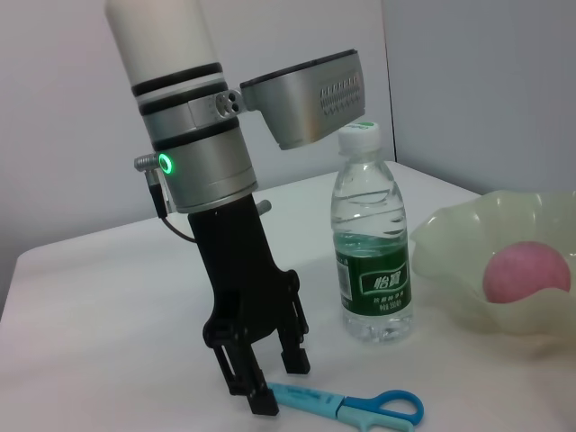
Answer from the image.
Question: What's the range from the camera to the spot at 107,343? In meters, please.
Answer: Depth: 0.516 m.

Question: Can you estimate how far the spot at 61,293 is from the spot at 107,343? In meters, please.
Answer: About 0.151 m.

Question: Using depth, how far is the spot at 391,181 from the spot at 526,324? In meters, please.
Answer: ~0.146 m

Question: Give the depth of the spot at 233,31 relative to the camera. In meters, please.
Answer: Approximately 0.814 m.

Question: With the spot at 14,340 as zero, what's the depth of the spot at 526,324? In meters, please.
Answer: Estimated -0.133 m.

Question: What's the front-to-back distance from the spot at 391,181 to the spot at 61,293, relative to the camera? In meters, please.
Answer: It's 0.208 m deeper.

